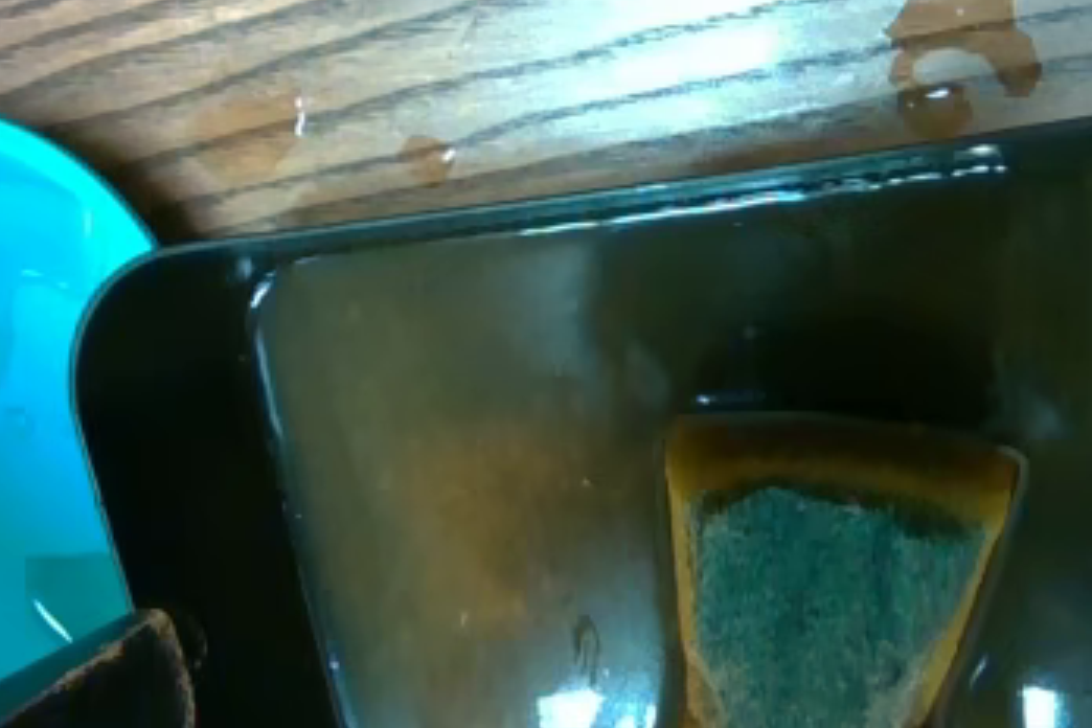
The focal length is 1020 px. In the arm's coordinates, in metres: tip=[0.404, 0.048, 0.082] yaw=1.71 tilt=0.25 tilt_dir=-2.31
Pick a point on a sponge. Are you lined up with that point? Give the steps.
Sponge: pixel (836, 600)
Where the gripper would land: (750, 385)
Error right in the picture ≈ 0.016 m
Error up in the picture ≈ -0.023 m
Picture right, in the arm's axes = (cos(yaw), sin(yaw)) = (cos(1.71), sin(1.71)) = (-0.139, 0.990)
Picture up, in the arm's axes = (-sin(yaw), cos(yaw)) = (-0.990, -0.139)
Move = error right * picture right + error up * picture up = 0.016 * (-0.139, 0.990) + (-0.023) * (-0.990, -0.139) = (0.021, 0.019) m
Goal = tip + move = (0.404, 0.048) + (0.021, 0.019) = (0.425, 0.067) m
Distance to move = sqrt(0.021^2 + 0.019^2) = 0.028 m
Lined up (within 0.02 m)? 0.028 >= 0.02, so no
